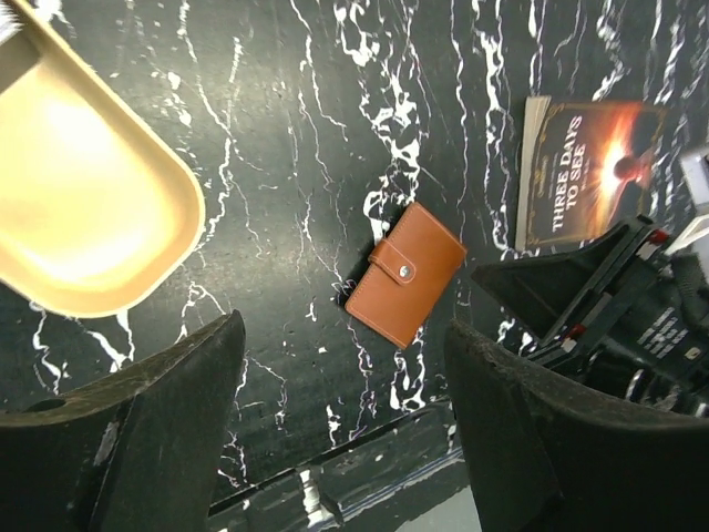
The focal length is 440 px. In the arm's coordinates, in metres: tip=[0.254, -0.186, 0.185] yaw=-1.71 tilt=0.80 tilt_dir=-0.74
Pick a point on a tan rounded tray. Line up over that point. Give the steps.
Tan rounded tray: at (90, 212)
Going straight down, the gripper lands at: (218, 244)
Gap right in the picture ≈ -0.073 m
Gap up in the picture ≈ 0.026 m
Picture right, in the arm's axes = (cos(yaw), sin(yaw)) = (cos(-1.71), sin(-1.71)) = (-0.139, -0.990)
Picture up, in the arm's axes = (-sin(yaw), cos(yaw)) = (0.990, -0.139)
Move = gap right × picture right + gap up × picture up = -0.073 × (-0.139, -0.990) + 0.026 × (0.990, -0.139) = (0.036, 0.069) m
Goal = tip + move = (0.254, -0.186) + (0.036, 0.069) = (0.290, -0.117) m
Distance to move = √(0.036² + 0.069²) = 0.078 m
Already lined up (within 0.02 m)? 0.078 ≥ 0.02, so no
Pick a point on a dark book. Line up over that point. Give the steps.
Dark book: at (587, 171)
Going straight down, the gripper lands at: (218, 244)
Gap right in the picture ≈ 0.378 m
Gap up in the picture ≈ 0.048 m
Picture right, in the arm's axes = (cos(yaw), sin(yaw)) = (cos(-1.71), sin(-1.71)) = (-0.139, -0.990)
Picture up, in the arm's axes = (-sin(yaw), cos(yaw)) = (0.990, -0.139)
Move = gap right × picture right + gap up × picture up = 0.378 × (-0.139, -0.990) + 0.048 × (0.990, -0.139) = (-0.005, -0.381) m
Goal = tip + move = (0.254, -0.186) + (-0.005, -0.381) = (0.249, -0.567) m
Distance to move = √((-0.005)² + (-0.381)²) = 0.381 m
Already lined up (within 0.02 m)? 0.381 ≥ 0.02, so no
